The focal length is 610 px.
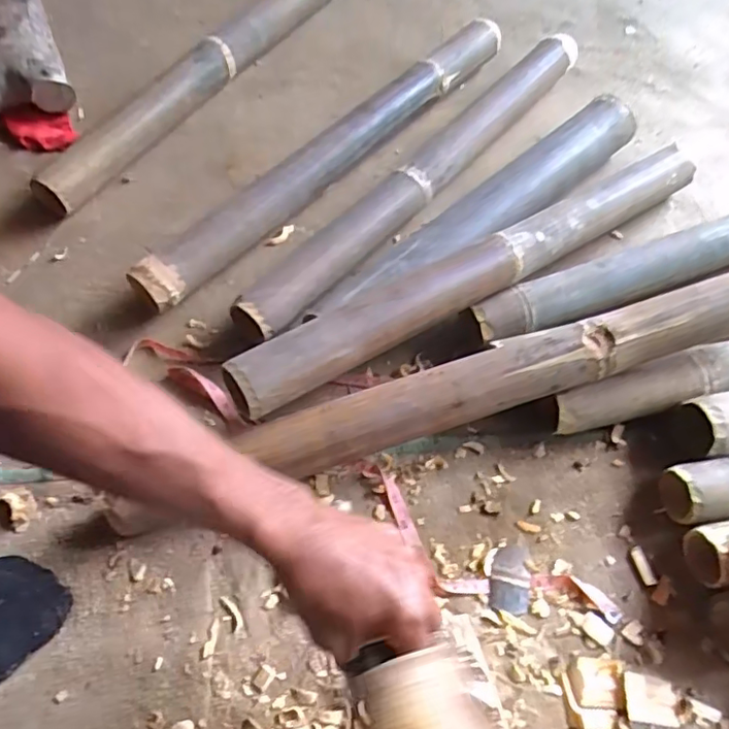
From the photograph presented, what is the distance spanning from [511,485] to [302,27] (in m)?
0.682

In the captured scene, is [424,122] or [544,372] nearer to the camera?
[544,372]

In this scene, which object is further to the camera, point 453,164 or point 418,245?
point 453,164

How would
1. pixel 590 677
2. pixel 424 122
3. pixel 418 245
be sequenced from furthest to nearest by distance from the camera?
pixel 424 122
pixel 418 245
pixel 590 677

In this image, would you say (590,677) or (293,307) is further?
(293,307)

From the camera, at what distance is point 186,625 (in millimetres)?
529

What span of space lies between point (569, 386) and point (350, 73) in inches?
22.01

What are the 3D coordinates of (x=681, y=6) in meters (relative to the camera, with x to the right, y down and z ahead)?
(0.478, -0.539, 0.919)

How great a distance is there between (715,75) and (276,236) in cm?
66.8

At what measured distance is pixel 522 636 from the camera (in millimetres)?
523

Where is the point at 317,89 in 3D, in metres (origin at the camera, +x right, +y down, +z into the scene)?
(-0.064, -0.374, 0.833)

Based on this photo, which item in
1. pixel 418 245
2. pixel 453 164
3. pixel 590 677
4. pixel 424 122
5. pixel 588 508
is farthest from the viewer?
pixel 424 122

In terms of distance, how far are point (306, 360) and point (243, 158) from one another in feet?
1.348

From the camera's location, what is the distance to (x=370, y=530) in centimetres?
41.3

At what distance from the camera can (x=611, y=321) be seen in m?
0.553

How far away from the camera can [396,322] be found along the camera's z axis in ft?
1.851

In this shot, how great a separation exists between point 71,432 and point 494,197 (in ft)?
1.676

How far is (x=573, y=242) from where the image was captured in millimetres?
654

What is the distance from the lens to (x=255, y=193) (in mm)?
707

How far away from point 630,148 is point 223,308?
55.7 cm

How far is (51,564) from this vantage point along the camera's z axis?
0.553 m

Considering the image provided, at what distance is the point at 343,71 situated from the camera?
0.854 meters

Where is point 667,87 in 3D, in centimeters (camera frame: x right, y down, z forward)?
(42.4, -38.7, 84.9)
